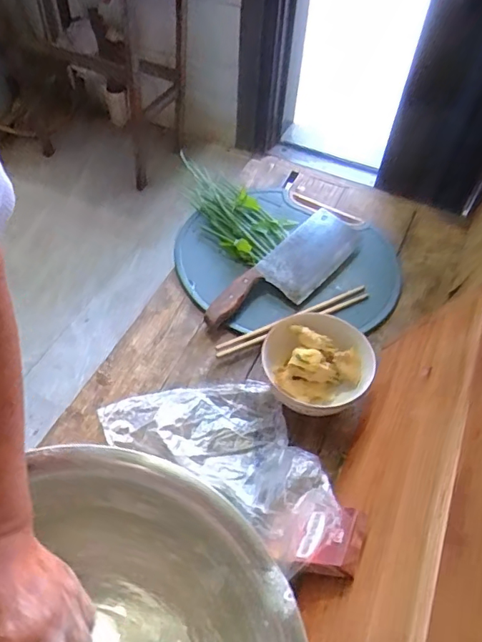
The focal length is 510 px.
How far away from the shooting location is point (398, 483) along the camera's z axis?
50.0 cm

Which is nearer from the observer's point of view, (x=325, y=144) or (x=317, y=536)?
(x=317, y=536)

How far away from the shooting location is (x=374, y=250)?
85.0cm

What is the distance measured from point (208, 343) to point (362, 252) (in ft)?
1.013

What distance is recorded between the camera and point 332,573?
480 mm

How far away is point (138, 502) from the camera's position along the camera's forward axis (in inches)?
20.01

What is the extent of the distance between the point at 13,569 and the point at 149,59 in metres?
1.629

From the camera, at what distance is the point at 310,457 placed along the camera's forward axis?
0.569 meters

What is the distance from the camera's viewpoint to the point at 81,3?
1612mm

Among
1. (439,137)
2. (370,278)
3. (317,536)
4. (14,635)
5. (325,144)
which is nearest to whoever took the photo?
(14,635)

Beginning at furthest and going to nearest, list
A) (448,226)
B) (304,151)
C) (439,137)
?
1. (304,151)
2. (439,137)
3. (448,226)

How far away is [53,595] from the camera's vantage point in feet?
1.251

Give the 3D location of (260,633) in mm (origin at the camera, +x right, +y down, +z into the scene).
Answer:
(17, 268, 442)

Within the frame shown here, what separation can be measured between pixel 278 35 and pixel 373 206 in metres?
0.949

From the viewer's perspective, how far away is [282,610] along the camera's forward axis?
0.407 metres

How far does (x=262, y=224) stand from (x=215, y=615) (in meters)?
0.550

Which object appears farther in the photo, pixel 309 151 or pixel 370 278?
pixel 309 151

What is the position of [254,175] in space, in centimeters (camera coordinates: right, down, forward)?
(2.5, -27.8, 98.2)

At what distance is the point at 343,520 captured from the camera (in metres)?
0.490

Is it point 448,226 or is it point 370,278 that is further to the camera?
point 448,226

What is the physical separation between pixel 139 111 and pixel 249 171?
0.917 m

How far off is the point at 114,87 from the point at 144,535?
162.4 cm

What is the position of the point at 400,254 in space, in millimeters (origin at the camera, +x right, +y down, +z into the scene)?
(267, -112, 859)
